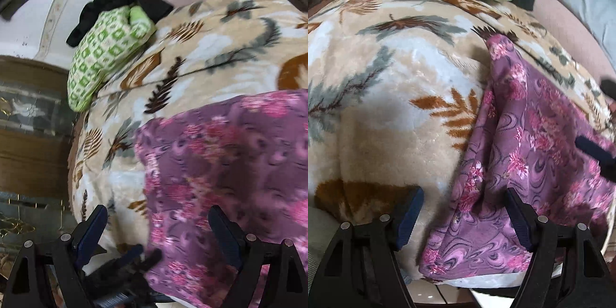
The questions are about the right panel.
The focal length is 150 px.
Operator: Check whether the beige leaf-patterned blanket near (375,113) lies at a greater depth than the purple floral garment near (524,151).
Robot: no
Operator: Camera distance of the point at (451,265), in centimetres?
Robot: Depth: 10.3 cm.
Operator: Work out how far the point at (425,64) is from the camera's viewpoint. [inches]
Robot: The point at (425,64) sits about 4.7 in away.
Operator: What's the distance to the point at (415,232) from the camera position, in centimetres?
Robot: Maybe 10.7 cm.
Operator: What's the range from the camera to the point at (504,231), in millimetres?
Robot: Approximately 126 mm.
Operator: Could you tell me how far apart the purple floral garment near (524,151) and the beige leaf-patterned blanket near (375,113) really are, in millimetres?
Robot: About 137 mm, straight-line.
